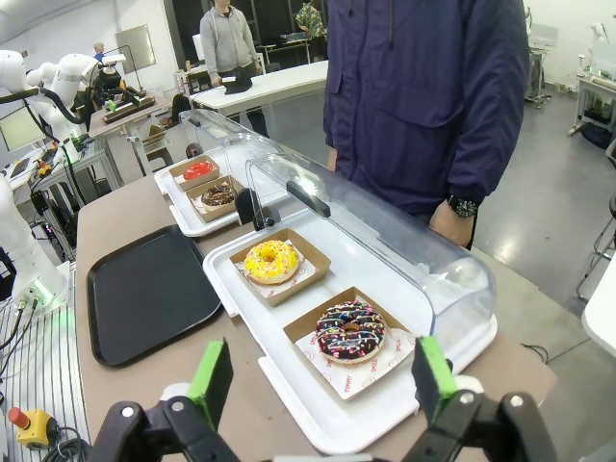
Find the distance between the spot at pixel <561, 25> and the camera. 306.6 cm.
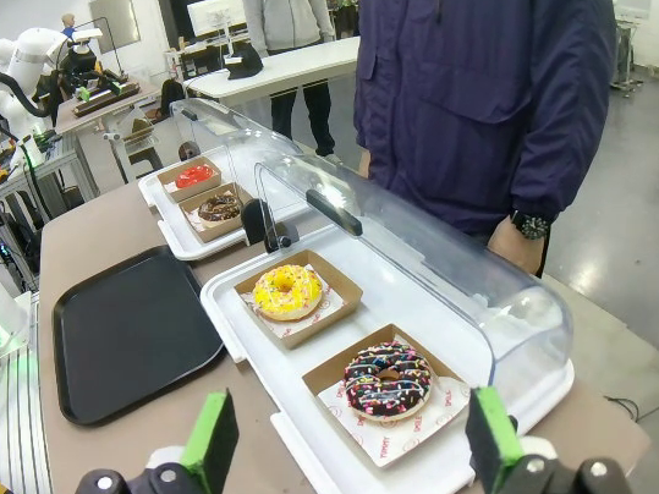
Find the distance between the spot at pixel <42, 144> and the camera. 189.3 cm.
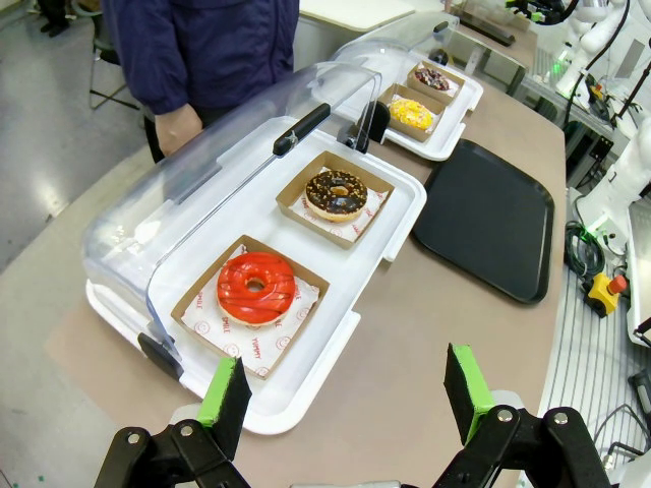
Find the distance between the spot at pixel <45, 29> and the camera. 241.4 cm.
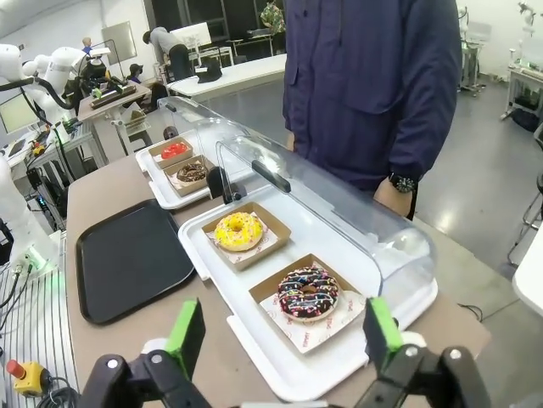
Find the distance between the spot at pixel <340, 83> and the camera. 59.6 cm.
